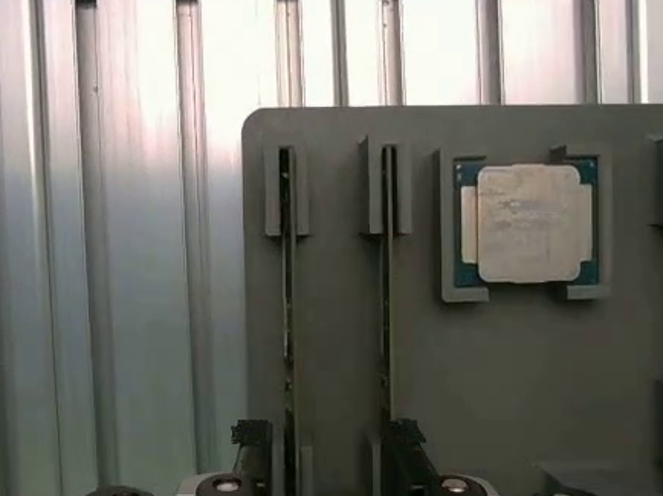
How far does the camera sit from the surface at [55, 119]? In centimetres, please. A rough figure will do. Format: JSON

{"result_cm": 23}

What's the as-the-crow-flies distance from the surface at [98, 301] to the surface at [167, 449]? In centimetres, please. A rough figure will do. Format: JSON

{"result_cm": 7}

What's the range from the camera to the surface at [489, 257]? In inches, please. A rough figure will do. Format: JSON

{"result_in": 9}

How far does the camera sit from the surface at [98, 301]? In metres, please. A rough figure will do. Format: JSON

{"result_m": 0.23}

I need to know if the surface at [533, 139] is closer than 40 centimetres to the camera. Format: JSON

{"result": true}

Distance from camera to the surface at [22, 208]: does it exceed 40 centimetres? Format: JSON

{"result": false}

